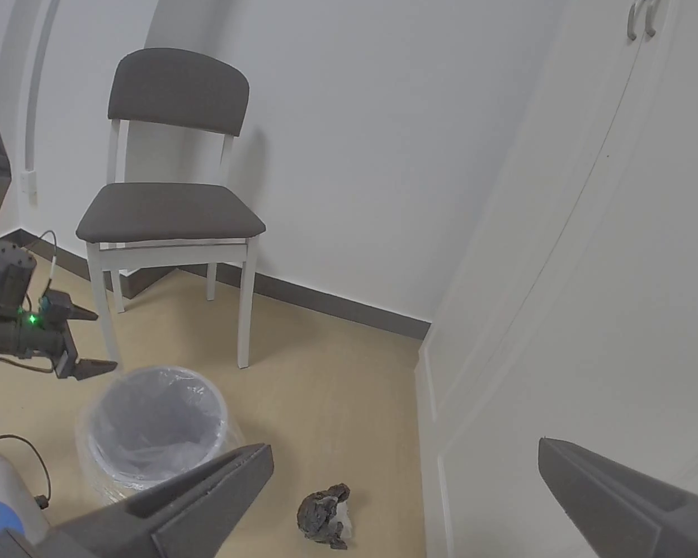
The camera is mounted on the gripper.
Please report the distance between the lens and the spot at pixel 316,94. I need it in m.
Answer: 0.873 m
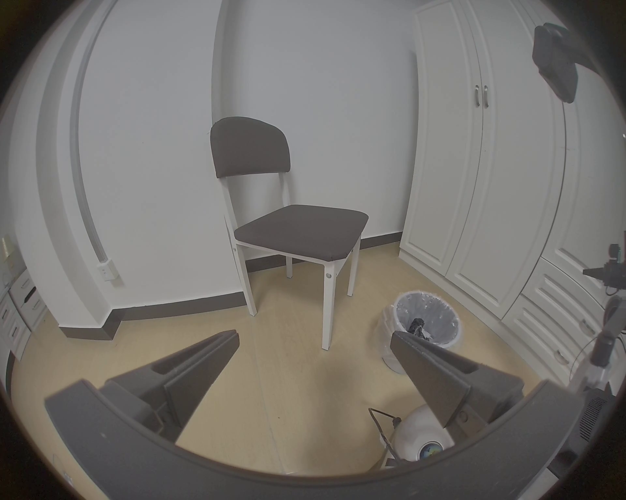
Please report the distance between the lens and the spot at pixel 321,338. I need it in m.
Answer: 0.643 m
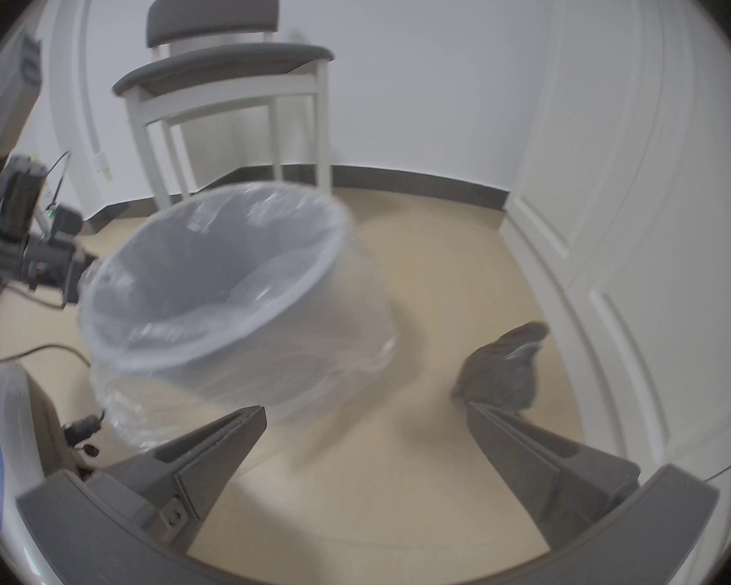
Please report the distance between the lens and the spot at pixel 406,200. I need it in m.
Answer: 0.809 m
